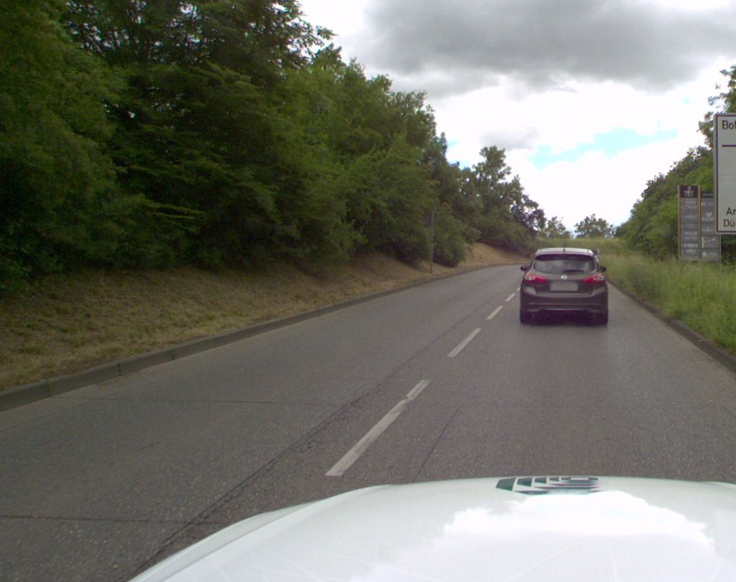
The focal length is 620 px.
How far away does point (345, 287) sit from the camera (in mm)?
20752

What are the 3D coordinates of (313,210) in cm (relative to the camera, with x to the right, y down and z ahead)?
(-143, -242, 1976)

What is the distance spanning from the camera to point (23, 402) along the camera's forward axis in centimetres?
720

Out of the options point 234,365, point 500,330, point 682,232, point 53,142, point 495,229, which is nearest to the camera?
point 234,365

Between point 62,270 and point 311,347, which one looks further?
point 62,270

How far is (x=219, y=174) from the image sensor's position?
15.4 m

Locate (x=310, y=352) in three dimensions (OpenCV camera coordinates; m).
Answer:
(-0.71, 0.85, 9.70)

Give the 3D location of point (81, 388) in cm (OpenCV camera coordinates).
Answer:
(-289, 99, 788)

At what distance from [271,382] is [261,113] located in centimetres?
847

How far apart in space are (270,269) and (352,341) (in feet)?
28.5

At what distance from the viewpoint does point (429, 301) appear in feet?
56.8

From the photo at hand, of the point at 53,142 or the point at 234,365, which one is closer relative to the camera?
the point at 234,365

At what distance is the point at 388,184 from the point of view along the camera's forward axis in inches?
939

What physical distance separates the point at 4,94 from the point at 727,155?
9.54 m

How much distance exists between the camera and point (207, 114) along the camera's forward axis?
14873mm

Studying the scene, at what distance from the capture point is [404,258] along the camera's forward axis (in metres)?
31.5

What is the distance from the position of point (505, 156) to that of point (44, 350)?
62.9 m

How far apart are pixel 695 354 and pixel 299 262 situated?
1450cm

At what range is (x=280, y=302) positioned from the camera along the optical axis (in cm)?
1612

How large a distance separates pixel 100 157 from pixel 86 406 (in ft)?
16.6

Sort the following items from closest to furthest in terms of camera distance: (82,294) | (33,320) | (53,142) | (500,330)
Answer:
(53,142), (33,320), (500,330), (82,294)

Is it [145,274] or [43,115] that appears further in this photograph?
[145,274]

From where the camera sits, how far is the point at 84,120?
1216 centimetres
